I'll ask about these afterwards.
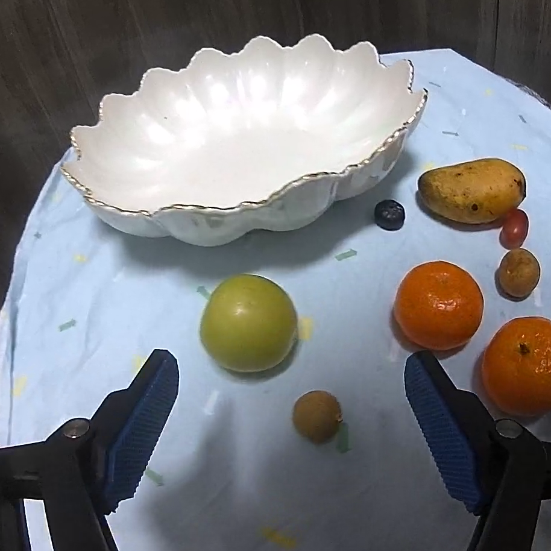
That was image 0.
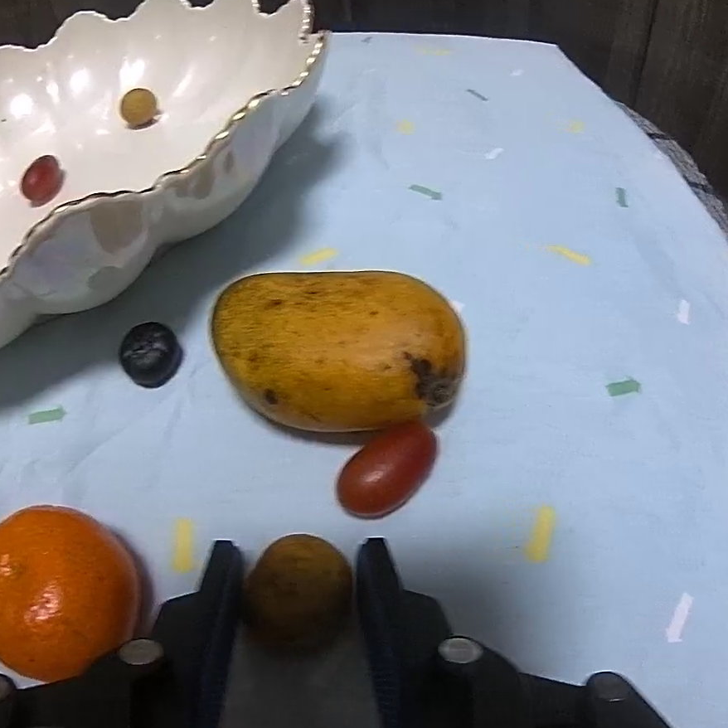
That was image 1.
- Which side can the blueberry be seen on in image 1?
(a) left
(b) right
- a
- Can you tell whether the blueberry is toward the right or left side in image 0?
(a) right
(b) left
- a
